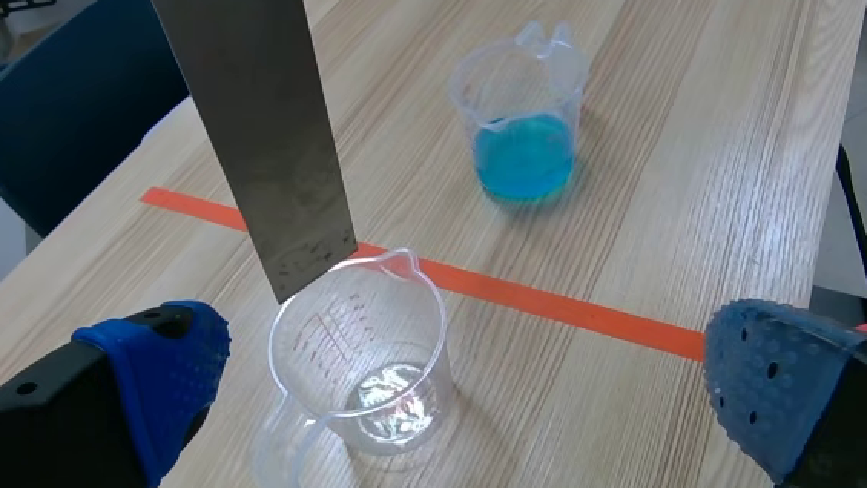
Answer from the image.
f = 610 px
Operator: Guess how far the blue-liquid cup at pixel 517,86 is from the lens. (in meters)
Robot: Measured from the camera, the blue-liquid cup at pixel 517,86 is 0.464 m away.
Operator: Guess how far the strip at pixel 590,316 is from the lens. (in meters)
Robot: Measured from the camera, the strip at pixel 590,316 is 0.383 m away.
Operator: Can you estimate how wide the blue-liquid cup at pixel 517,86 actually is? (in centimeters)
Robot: The blue-liquid cup at pixel 517,86 measures 7.7 cm across.
